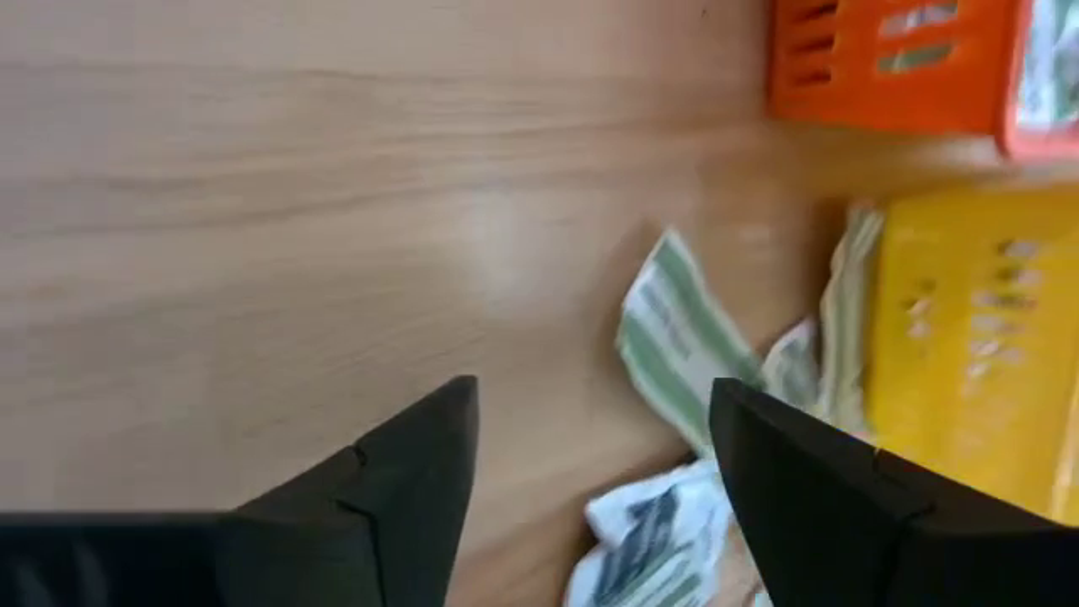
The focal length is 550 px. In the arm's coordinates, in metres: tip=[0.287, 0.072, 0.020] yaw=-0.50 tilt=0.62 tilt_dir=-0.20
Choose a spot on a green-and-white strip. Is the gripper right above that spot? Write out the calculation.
Green-and-white strip: at (670, 338)
Going straight down, the gripper lands at: (546, 382)
Error right in the image ≈ 0.034 m
Error up in the image ≈ 0.007 m
Image right, in the arm's axes = (cos(yaw), sin(yaw)) = (cos(-0.50), sin(-0.50)) = (0.878, -0.479)
Image up, in the arm's axes = (-sin(yaw), cos(yaw)) = (0.479, 0.878)
Move = error right * image right + error up * image up = 0.034 * (0.878, -0.479) + 0.007 * (0.479, 0.878) = (0.033, -0.010) m
Target = tip + move = (0.287, 0.072) + (0.033, -0.010) = (0.320, 0.062) m
Distance to move = sqrt(0.033^2 + (-0.010)^2) = 0.034 m
Lined up (within 0.02 m)? 0.034 >= 0.02, so no
